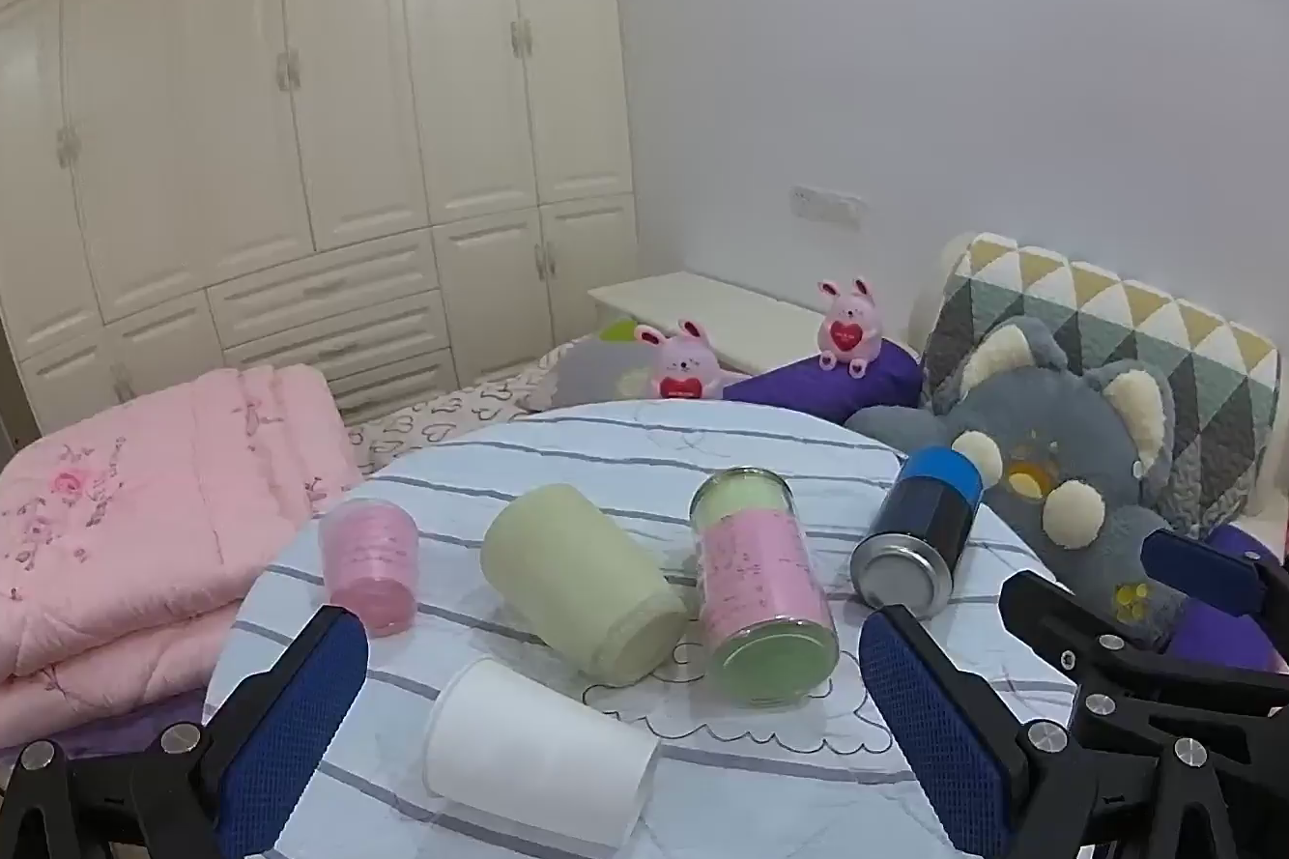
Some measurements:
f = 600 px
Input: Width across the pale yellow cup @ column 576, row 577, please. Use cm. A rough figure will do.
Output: Close to 7 cm.
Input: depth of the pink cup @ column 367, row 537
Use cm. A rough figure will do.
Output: Roughly 34 cm.
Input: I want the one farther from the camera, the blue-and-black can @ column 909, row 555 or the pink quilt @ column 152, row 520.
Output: The pink quilt is the farther one.
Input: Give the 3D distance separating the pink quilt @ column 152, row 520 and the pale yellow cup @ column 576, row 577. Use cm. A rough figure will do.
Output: My estimate is 84 cm.
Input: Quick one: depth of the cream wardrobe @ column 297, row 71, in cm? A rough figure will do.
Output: I'd estimate 141 cm.
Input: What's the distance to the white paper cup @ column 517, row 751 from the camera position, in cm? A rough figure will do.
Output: Estimated at 21 cm.
